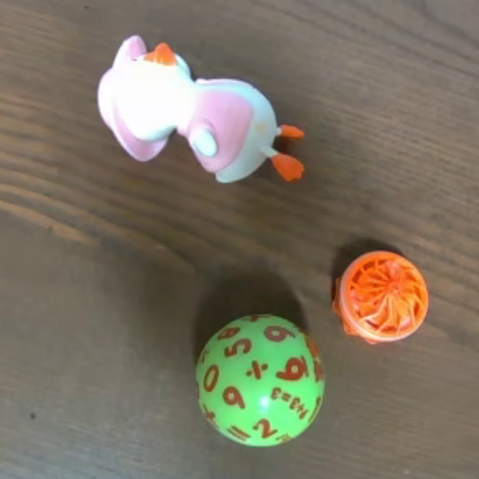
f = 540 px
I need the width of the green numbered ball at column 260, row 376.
About 6.1cm across.
